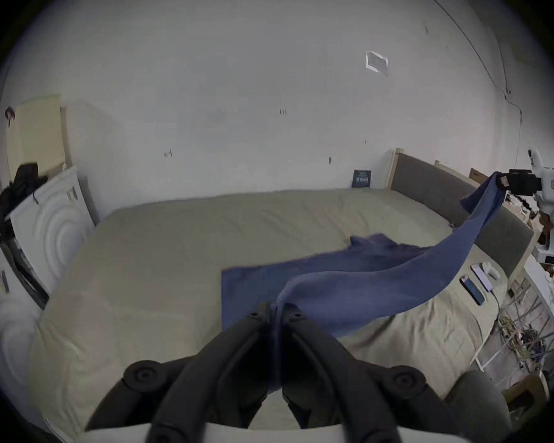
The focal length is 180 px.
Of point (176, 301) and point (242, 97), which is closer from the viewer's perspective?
point (176, 301)

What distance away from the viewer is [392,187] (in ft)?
3.997

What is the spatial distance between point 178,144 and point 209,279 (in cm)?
76.6

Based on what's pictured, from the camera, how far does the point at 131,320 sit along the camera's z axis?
29.5cm

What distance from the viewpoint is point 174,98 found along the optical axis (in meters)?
0.687

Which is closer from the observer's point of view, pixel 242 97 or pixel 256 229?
pixel 256 229

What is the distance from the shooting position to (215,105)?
77.6cm

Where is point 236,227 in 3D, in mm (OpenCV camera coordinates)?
(-155, 22, 677)

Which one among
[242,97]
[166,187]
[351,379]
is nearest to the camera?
[351,379]

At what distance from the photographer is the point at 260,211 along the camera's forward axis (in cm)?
80.2

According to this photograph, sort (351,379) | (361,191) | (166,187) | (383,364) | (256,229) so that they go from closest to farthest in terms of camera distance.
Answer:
(351,379), (383,364), (256,229), (166,187), (361,191)

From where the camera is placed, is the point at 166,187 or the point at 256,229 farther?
the point at 166,187

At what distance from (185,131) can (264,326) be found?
3.303 feet

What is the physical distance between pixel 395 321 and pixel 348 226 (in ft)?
1.437

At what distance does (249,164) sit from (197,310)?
32.39 inches

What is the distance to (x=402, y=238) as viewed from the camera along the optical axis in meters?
0.645

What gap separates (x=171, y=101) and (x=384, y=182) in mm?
1603

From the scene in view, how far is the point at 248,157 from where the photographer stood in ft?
3.173

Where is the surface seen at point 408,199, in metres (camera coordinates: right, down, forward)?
(0.905, -0.162, 1.024)

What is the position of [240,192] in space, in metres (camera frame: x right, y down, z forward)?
(-0.216, -0.176, 1.051)

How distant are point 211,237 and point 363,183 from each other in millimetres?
1158

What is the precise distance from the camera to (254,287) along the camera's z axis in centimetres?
42.7

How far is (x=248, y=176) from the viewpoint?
1.017 meters
